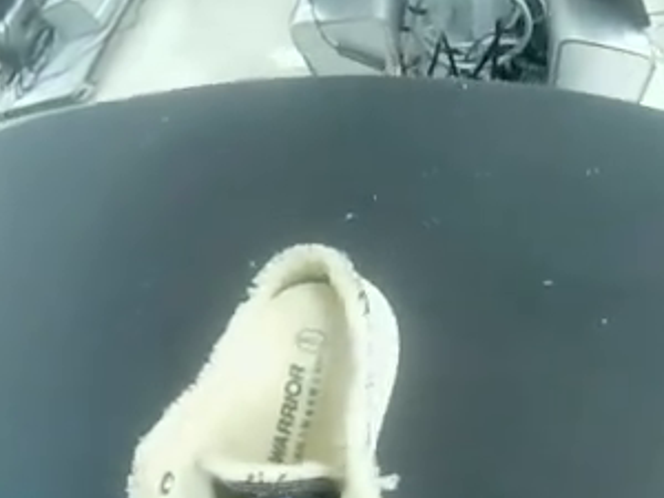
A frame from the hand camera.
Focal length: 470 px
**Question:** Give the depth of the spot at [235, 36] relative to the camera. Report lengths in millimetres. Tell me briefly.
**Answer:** About 1440 mm from the camera.

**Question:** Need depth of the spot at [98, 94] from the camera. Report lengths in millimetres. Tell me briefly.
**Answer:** Close to 1534 mm.

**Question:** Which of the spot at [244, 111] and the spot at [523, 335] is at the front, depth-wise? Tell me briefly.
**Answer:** Closer: the spot at [523, 335]

